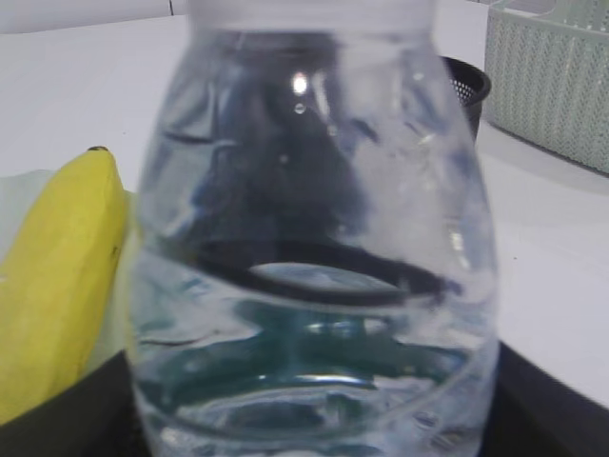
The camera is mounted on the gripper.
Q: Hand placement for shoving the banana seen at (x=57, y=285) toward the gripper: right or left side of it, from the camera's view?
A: left
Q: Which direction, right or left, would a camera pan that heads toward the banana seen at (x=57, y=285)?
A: left
